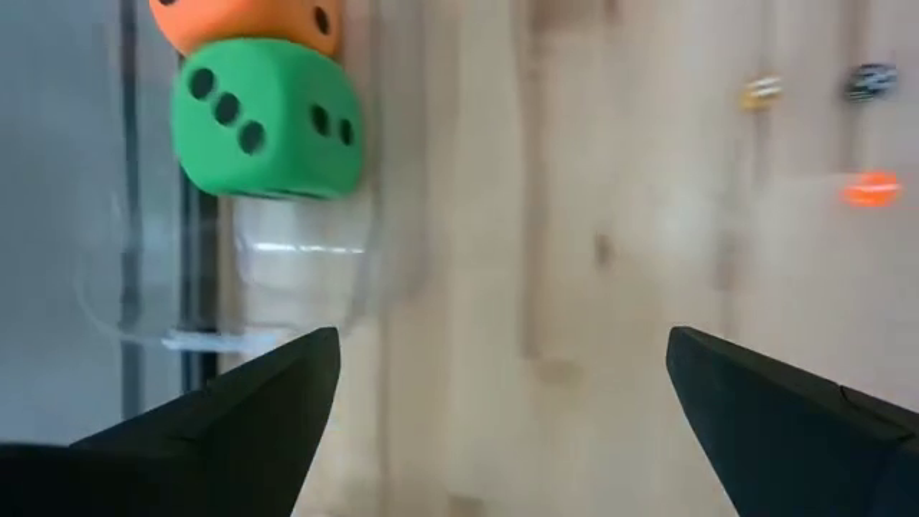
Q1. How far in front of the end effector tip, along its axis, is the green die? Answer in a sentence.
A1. The forward offset of the green die from the gripper's fingertips along the gripper's axis is 6.0 inches.

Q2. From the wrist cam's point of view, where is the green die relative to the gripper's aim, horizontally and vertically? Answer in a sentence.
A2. Aligning the claw with the green die in the tool frame takes 4.4 inches to the left and 1.9 inches up.

